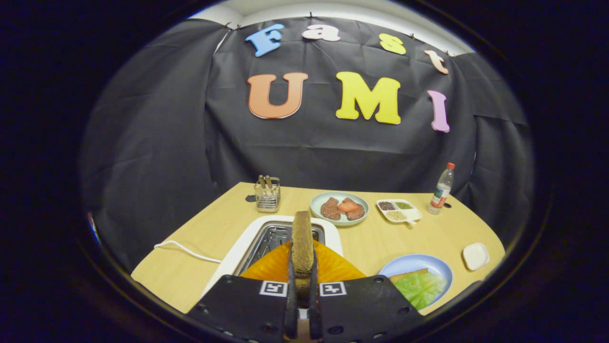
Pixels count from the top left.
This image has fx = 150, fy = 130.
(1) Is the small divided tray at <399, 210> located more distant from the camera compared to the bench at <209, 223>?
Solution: Yep.
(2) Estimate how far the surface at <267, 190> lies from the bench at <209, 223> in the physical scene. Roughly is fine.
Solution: 23 cm.
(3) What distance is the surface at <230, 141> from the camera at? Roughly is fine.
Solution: 73 cm.
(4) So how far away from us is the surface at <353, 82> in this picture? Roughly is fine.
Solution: 63 cm.
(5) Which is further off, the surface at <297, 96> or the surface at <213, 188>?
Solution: The surface at <213, 188>.
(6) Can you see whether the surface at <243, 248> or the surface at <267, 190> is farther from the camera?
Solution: The surface at <267, 190>.
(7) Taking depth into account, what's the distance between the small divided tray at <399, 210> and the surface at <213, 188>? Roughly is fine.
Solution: 97 cm.
